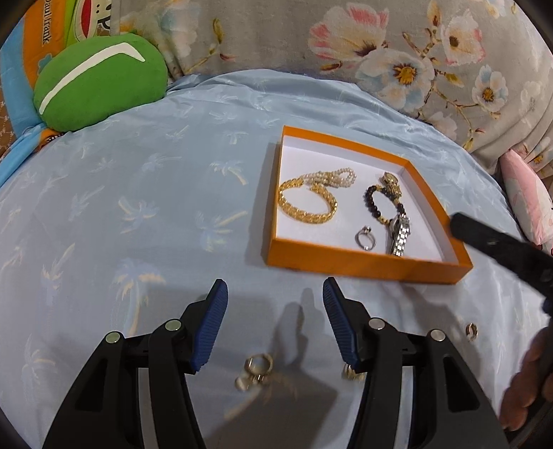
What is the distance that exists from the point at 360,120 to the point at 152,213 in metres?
0.434

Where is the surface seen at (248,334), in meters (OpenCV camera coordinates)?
(-0.017, 0.067, 0.120)

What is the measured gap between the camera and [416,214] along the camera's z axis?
0.801 ft

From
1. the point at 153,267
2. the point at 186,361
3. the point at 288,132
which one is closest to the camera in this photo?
the point at 186,361

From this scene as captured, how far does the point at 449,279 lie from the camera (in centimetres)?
16.4

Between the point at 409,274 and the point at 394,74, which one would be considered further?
the point at 394,74

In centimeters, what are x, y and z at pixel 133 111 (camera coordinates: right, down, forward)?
(-27.9, -22.2, 31.8)

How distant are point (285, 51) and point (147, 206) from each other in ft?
1.586

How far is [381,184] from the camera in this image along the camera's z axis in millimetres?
278

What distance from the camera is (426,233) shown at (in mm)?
220

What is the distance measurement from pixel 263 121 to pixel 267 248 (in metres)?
0.276

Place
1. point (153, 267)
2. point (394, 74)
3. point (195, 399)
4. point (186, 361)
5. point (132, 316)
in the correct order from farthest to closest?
point (394, 74) → point (153, 267) → point (132, 316) → point (195, 399) → point (186, 361)

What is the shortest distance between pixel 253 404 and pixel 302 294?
0.081m

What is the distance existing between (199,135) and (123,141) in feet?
0.406

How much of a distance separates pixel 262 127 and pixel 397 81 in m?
0.406

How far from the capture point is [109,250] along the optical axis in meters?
0.137

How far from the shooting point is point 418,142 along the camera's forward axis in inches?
16.08

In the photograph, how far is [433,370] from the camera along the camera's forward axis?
0.045 metres

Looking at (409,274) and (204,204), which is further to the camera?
(204,204)

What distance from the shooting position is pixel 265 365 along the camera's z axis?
108 mm

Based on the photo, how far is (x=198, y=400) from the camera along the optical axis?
8.6 cm

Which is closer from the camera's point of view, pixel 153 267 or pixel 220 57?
pixel 153 267

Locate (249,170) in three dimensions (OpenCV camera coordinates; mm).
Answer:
(-31, -61, 242)
